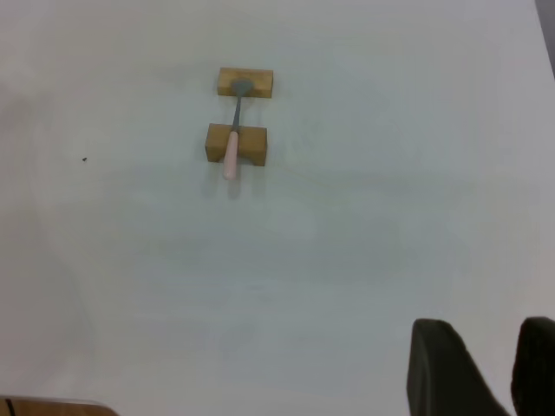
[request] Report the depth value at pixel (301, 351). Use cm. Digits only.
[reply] 45.5
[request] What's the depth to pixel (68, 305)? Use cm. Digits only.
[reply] 47.2
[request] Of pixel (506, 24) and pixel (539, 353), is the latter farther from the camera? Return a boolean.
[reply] False
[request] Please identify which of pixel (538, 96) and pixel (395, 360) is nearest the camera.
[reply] pixel (395, 360)
